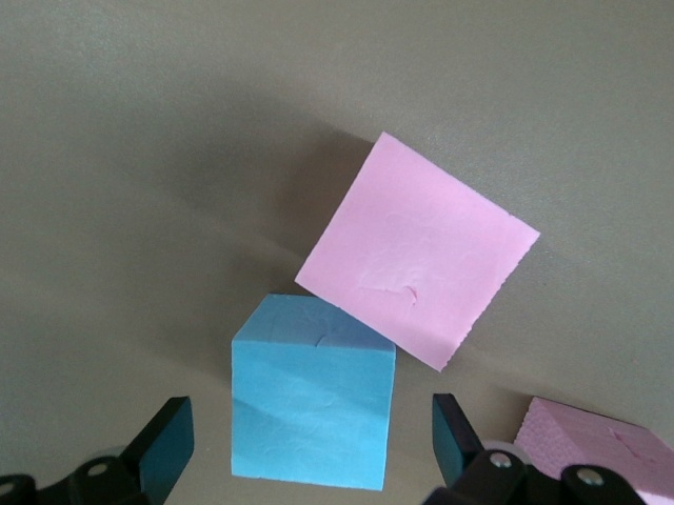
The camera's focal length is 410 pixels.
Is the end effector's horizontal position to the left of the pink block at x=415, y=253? yes
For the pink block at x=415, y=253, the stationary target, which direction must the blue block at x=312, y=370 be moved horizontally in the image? right
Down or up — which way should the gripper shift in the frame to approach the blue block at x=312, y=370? up
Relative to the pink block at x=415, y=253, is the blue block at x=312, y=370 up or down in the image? down
